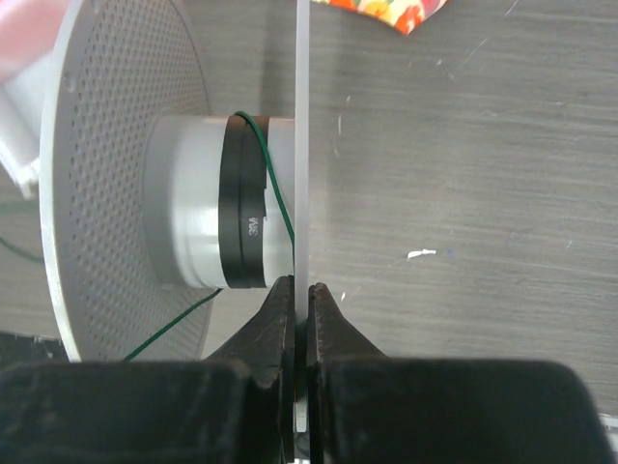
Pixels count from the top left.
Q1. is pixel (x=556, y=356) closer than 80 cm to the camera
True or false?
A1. true

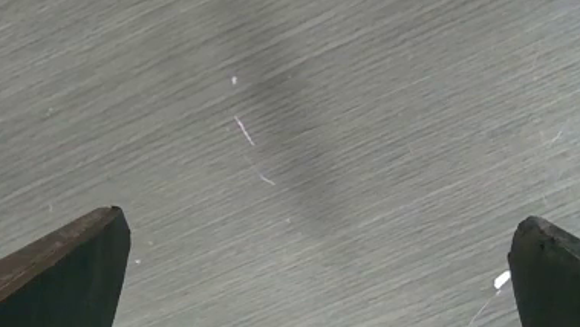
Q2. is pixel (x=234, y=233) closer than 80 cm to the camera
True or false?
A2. true

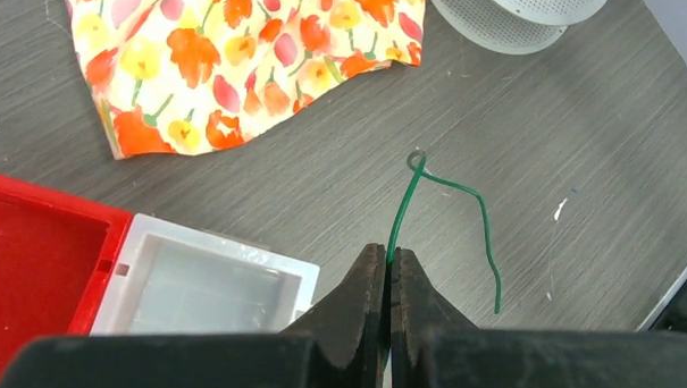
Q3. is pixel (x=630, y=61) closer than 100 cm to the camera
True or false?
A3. true

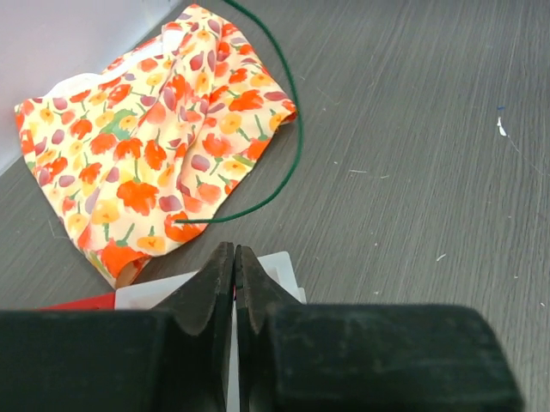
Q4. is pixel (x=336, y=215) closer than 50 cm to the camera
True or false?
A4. true

